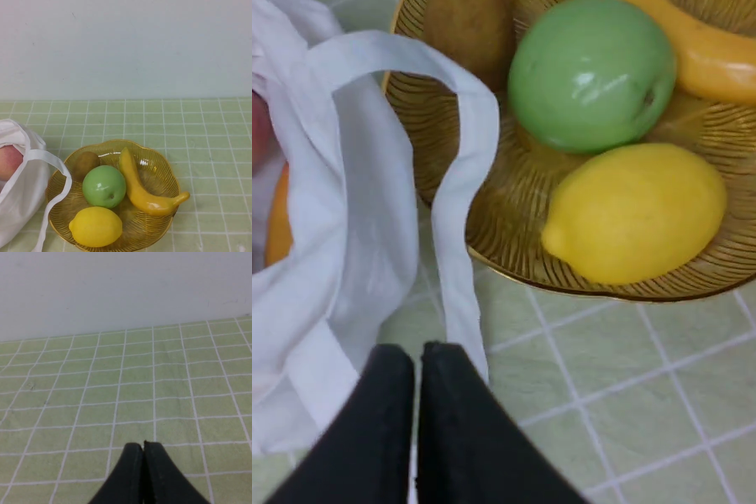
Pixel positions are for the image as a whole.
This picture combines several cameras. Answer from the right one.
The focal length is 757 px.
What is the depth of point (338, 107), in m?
0.321
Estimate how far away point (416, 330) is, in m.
0.394
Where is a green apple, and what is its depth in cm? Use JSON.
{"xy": [589, 70], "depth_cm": 35.5}
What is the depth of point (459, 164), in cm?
37.3
